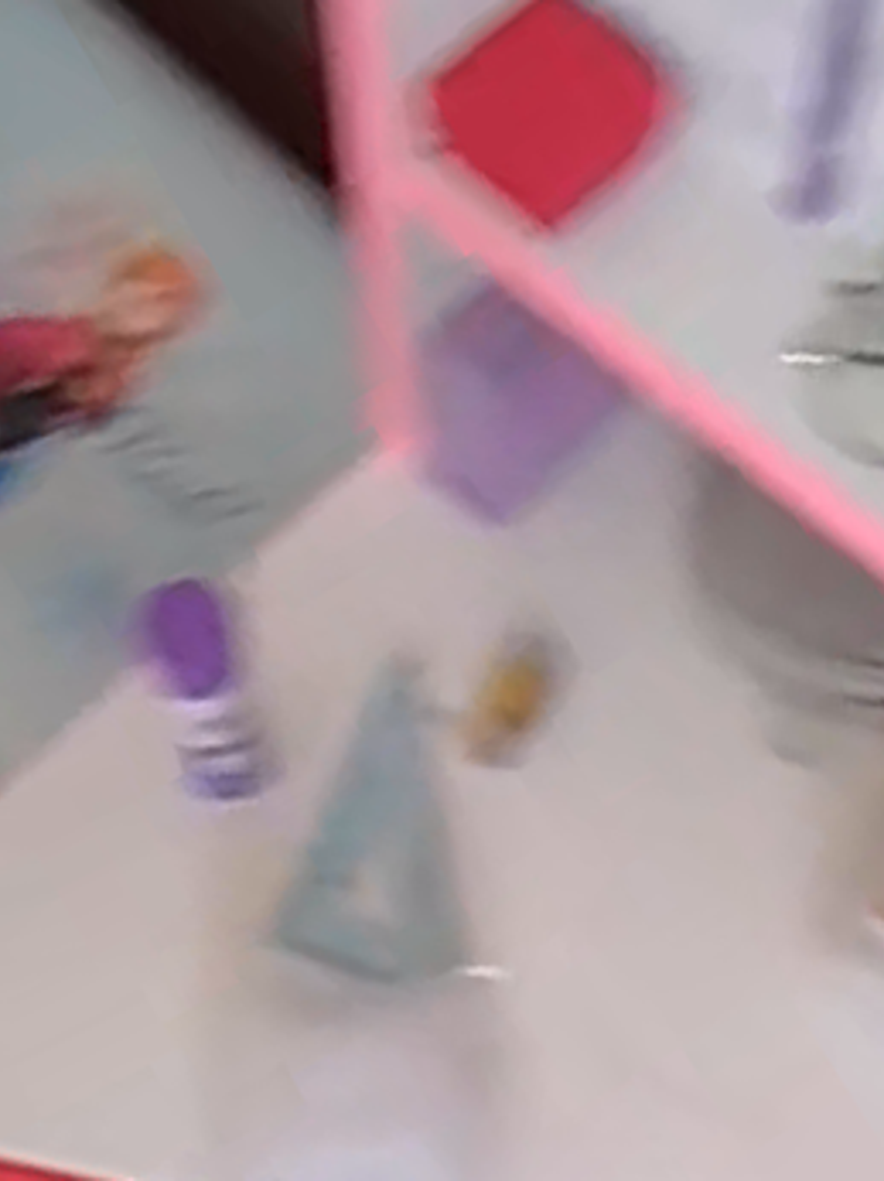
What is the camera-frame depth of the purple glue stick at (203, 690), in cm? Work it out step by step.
Opposite edges: (175, 579), (236, 801)
True size across the view ≈ 7.4 cm
Size in the image = √((236 − 175)² + (801 − 579)²) = 230 px
Focal length ≈ 2250 px
Distance = focal length × true size / size in the image = 2250 × 7.4 / 230 = 72.4 cm
